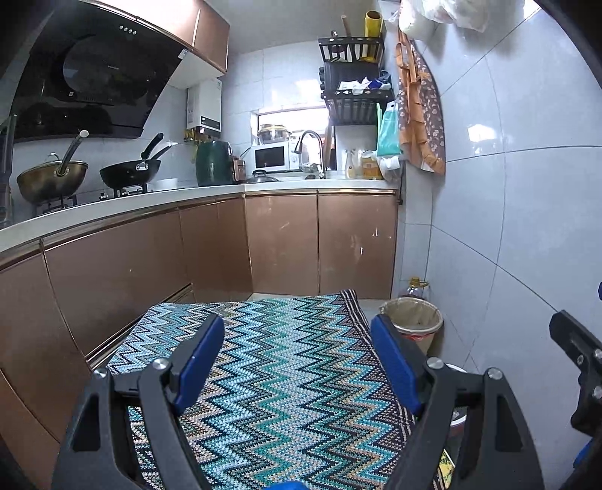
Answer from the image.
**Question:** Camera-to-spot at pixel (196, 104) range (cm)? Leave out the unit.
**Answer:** 137.4

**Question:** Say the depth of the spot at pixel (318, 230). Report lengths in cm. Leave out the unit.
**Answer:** 133.0

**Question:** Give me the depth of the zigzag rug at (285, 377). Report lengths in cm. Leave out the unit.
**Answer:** 37.0

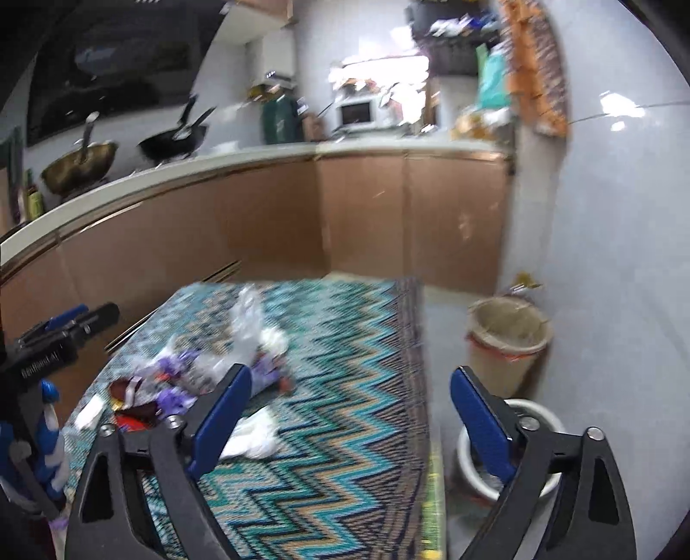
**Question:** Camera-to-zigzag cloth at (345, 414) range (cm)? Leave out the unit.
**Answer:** 29.3

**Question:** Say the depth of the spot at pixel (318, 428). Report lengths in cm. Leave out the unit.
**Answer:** 27.8

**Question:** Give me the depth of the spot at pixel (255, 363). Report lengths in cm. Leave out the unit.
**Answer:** 32.9

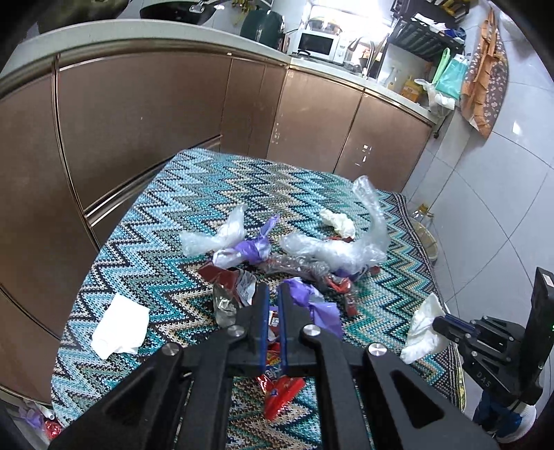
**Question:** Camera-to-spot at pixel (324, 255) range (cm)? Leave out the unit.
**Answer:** 27.5

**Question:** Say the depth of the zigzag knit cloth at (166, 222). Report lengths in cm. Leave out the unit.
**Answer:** 29.8

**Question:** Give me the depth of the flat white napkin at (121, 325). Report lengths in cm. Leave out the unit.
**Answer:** 16.1

